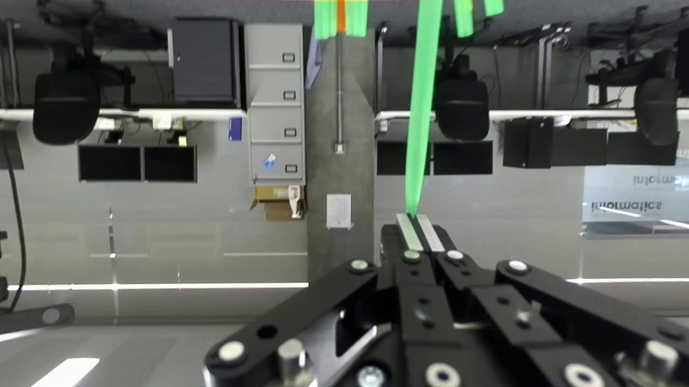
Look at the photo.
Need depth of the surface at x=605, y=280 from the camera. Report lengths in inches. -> 158.8 inches
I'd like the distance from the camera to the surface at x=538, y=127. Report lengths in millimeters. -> 3124 millimeters
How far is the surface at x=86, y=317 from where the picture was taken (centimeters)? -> 377.4 centimeters
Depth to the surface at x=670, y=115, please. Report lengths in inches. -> 106.8 inches
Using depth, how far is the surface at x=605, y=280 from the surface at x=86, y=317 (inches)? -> 217.0 inches
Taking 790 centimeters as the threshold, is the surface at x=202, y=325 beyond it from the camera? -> nope
